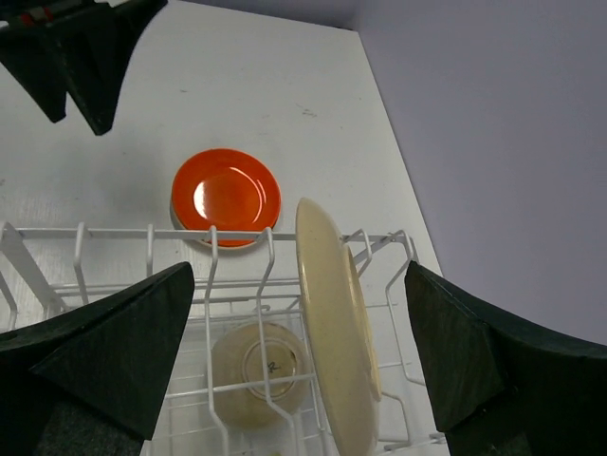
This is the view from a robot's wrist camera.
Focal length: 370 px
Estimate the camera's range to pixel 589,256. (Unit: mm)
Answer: Approx. 419 millimetres
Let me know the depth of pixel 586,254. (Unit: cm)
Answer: Approx. 42.1 centimetres
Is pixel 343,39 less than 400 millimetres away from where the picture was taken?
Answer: No
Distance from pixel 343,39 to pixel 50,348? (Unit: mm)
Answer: Approx. 859 millimetres
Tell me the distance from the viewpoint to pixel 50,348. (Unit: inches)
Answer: Approx. 2.8 inches
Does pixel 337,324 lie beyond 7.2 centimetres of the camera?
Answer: Yes
